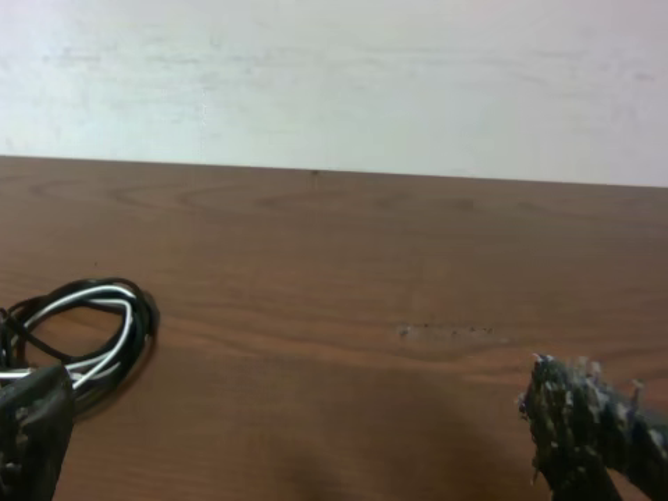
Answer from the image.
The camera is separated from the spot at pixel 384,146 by 0.601 metres.
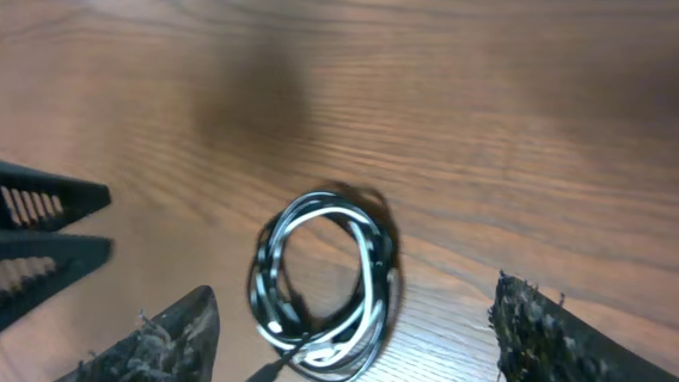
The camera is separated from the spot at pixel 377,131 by 0.305 metres.
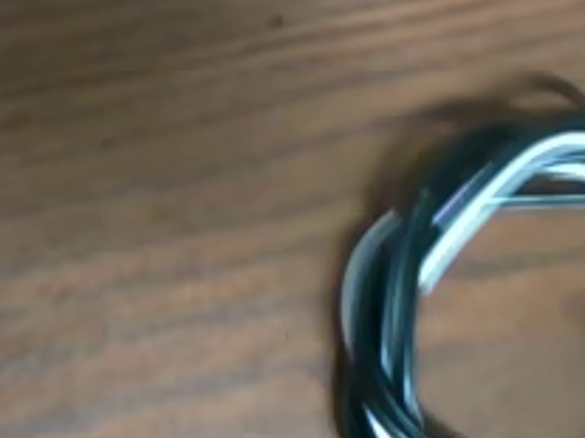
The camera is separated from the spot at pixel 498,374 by 0.239 metres.
